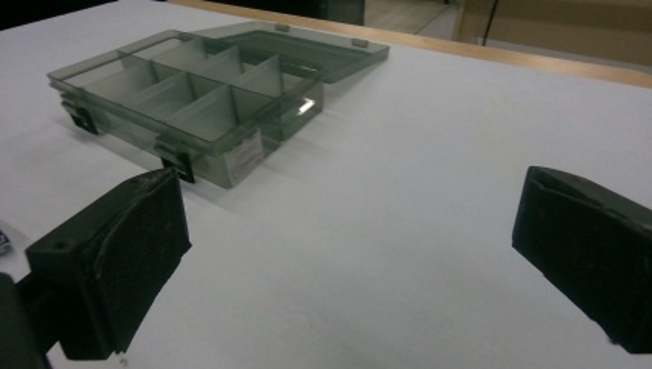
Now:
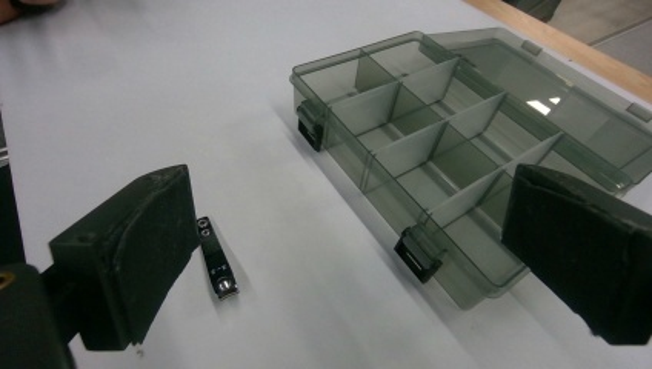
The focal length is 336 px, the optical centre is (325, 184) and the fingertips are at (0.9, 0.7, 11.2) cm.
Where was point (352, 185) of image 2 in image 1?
[133, 147]
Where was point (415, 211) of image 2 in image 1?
[156, 126]
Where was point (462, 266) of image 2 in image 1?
[196, 146]
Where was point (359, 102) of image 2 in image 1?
[114, 80]
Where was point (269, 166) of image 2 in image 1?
[50, 158]
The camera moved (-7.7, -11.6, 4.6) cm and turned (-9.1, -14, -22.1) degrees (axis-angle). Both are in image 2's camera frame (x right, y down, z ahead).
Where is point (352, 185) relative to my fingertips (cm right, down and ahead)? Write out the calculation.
Match in image 1: (133, 147)
Lens distortion: small
With the camera's turn undone = (133, 147) rotated by (9.1, 14, 22.1) degrees = (258, 47)
Disparity in y = 47 − 185 = -138 px
Pixels from centre = 47 − 184 = -137 px
Depth = (focal length × move down − pixels from centre × move ahead) / disparity = (336 × (-11.6) − (-137) × 4.6) / (-138) = (-3897.6 − (-630.2)) / (-138) = -3267.4 / (-138) = 23.7 cm
Right of the camera = (x − centre x) × depth / focal length = (352 − 325) × 23.7 / 336 = 1.9 cm
Down from the camera = (y − centre y) × depth / focal length = (185 − 184) × 23.7 / 336 = 0.1 cm
From the fingertips = (right, down, depth) − fingertips = (1.9, 0.1, 23.7) − (0.9, 0.7, 11.2) = (1.0, -0.6, 12.5) cm
Between the fingers? no
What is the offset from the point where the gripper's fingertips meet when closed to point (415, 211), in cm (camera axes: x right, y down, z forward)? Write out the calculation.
Match in image 1: (156, 126)
Lens distortion: small
With the camera's turn undone = (156, 126) rotated by (9.1, 14, 22.1) degrees = (284, 33)
Disparity in y = 33 − 211 = -178 px
Pixels from centre = 33 − 184 = -151 px
Depth = (focal length × move down − pixels from centre × move ahead) / disparity = (336 × (-11.6) − (-151) × 4.6) / (-178) = (-3897.6 − (-694.6)) / (-178) = -3203 / (-178) = 18.0 cm
Right of the camera = (x − centre x) × depth / focal length = (415 − 325) × 18.0 / 336 = 4.8 cm
Down from the camera = (y − centre y) × depth / focal length = (211 − 184) × 18.0 / 336 = 1.4 cm
From the fingertips = (right, down, depth) − fingertips = (4.8, 1.4, 18.0) − (0.9, 0.7, 11.2) = (3.9, 0.7, 6.8) cm
Between the fingers? no
